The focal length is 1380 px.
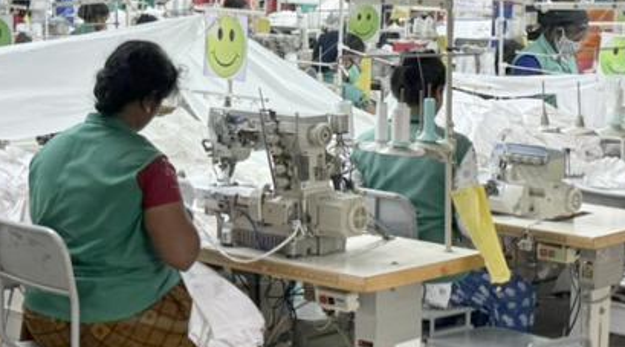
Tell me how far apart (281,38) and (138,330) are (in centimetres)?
586

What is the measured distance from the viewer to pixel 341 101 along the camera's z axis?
17.8 ft

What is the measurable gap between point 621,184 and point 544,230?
53.1 inches

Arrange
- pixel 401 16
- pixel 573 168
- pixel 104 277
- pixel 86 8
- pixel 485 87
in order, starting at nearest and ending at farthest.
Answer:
pixel 104 277 → pixel 573 168 → pixel 485 87 → pixel 86 8 → pixel 401 16

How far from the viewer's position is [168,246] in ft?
11.9

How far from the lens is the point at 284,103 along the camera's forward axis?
640 cm

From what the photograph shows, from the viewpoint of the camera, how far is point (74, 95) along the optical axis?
533cm

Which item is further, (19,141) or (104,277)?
(19,141)

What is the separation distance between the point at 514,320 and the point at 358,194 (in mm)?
1153

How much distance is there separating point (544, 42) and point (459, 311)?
142 inches

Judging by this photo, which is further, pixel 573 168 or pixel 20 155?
pixel 573 168

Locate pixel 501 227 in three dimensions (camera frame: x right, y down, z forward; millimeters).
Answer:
(643, 181, 4785)

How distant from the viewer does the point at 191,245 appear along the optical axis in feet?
12.0

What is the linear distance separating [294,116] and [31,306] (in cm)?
97

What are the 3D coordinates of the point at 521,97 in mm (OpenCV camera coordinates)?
(1103, -406, 7396)

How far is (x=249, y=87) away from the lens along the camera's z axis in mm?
6364

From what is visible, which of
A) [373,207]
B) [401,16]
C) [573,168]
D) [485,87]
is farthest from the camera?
[401,16]

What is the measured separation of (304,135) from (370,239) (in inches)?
17.8

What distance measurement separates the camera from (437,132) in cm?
468

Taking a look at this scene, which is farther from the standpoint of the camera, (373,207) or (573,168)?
(573,168)

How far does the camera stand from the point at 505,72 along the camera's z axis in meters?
9.16

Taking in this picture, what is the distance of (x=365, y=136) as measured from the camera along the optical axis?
16.6 feet

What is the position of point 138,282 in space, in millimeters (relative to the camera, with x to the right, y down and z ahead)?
(-468, 292, 3705)
